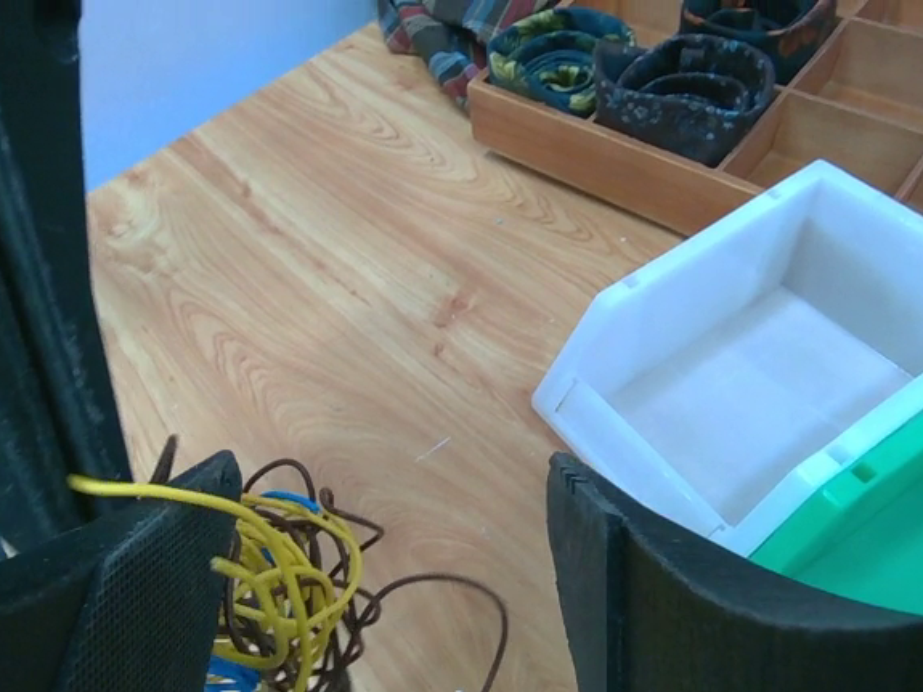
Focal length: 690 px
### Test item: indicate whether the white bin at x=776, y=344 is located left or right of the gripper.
Right

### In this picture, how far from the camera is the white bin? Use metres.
0.372m

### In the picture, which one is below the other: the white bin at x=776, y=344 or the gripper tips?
The gripper tips

